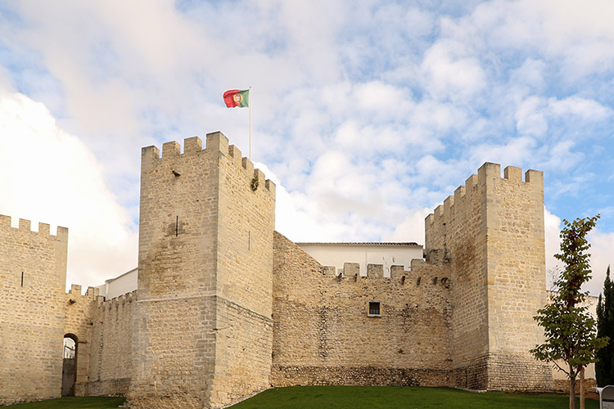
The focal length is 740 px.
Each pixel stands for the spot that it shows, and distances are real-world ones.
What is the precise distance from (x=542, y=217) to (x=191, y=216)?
1153 cm

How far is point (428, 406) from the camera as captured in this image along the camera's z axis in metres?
20.2

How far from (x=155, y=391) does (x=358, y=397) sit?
5.99 metres

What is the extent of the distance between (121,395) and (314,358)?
8.28 metres

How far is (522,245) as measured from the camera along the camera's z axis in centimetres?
2411

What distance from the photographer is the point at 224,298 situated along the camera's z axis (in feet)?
73.4

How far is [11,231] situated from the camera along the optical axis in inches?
1148

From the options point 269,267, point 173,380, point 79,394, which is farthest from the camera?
point 79,394

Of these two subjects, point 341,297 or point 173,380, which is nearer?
point 173,380

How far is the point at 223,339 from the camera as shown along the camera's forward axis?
22054 mm

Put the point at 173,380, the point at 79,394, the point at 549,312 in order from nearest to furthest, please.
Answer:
the point at 549,312 → the point at 173,380 → the point at 79,394

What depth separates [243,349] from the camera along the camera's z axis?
76.4 feet

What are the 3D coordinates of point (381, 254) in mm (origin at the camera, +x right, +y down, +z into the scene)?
(3285, 2233, 32951)

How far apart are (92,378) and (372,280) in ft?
42.4

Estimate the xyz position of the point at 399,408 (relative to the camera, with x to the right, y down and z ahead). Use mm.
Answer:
(2493, 5480, 19897)

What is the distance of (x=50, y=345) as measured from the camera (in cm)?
2948

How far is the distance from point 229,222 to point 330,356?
625 centimetres

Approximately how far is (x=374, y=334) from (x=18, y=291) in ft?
45.2

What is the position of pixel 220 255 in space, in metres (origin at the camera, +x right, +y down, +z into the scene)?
(-2.60, 1.54, 22.45)

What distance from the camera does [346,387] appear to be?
79.7 ft

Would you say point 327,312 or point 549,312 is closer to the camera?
point 549,312

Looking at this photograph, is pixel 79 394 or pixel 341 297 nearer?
pixel 341 297

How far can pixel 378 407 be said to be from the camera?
65.9ft
